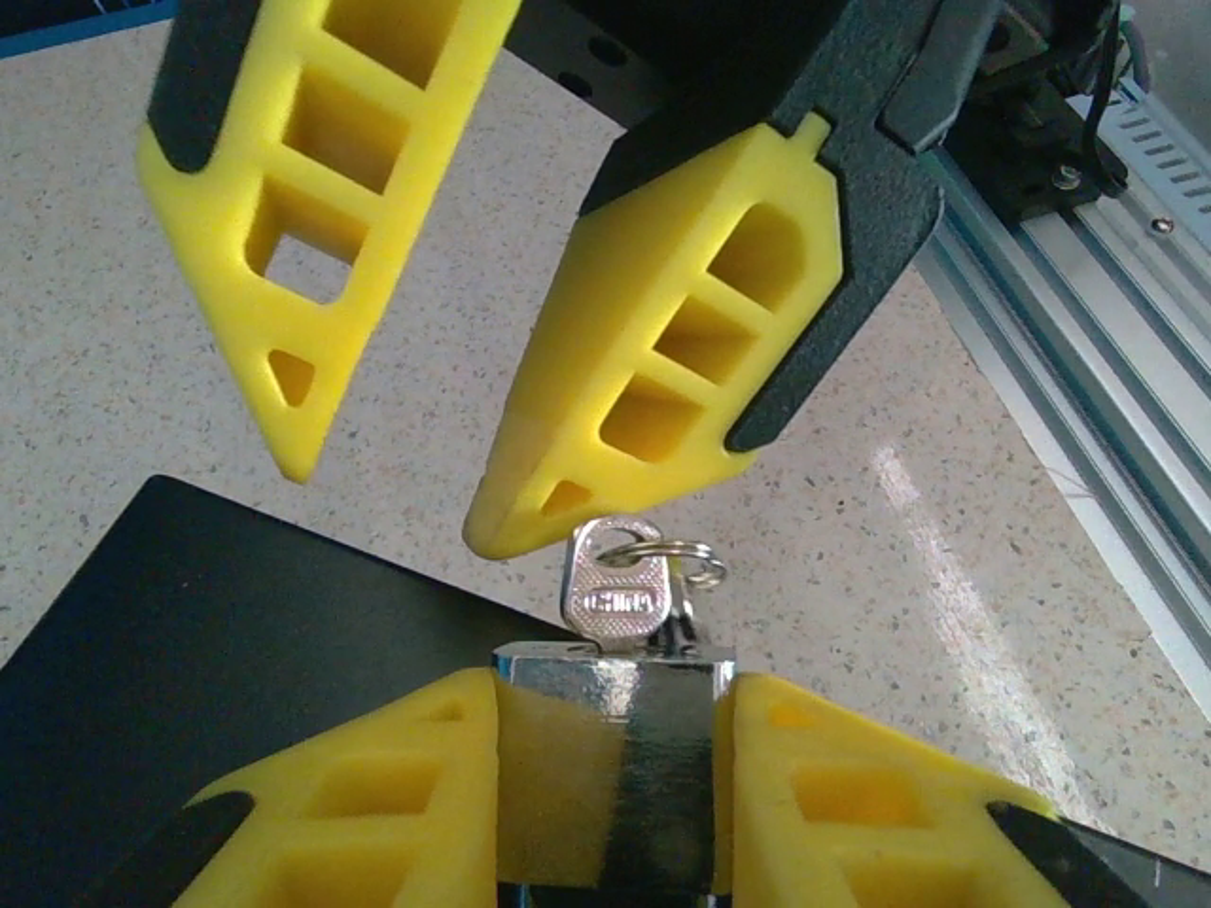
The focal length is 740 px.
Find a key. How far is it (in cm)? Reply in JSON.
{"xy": [615, 604], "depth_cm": 9.1}
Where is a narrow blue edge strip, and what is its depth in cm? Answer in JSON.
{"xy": [95, 29], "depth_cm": 53.7}
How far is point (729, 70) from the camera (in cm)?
9.6
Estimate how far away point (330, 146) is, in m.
0.08
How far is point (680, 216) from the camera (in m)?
0.09
